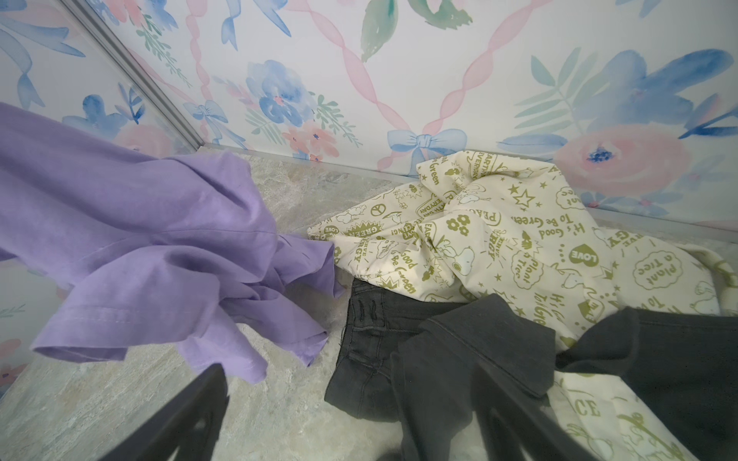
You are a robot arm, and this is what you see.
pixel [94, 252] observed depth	18.6 cm.
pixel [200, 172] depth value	24.5 cm.
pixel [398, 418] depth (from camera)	33.3 cm.
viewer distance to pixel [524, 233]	33.4 cm.
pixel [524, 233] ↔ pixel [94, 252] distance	43.5 cm.
